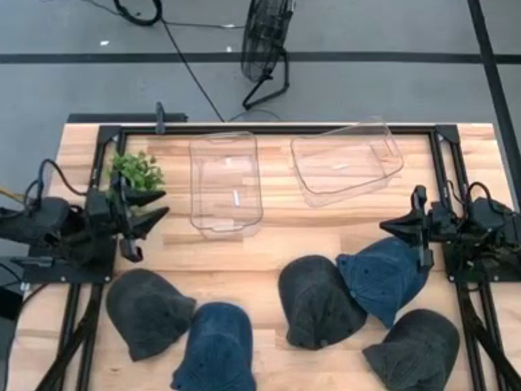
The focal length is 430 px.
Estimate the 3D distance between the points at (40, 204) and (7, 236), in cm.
23.1
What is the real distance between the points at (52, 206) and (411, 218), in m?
0.678
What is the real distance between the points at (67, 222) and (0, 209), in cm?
19.2
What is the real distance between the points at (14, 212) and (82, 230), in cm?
16.3
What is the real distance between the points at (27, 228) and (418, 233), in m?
0.760
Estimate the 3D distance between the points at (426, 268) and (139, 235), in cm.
55.1
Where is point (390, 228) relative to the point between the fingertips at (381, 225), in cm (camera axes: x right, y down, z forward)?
1.6, 0.5, -1.3
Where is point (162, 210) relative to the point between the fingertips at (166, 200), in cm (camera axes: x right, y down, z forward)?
-0.4, 2.0, -1.4
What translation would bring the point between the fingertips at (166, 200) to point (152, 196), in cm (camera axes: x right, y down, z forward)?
-3.0, -0.8, 0.6
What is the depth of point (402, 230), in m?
0.869
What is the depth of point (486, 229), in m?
0.796
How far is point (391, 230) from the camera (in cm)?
88.3
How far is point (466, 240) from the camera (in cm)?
85.9
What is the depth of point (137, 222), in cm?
78.2
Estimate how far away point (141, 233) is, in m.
0.800
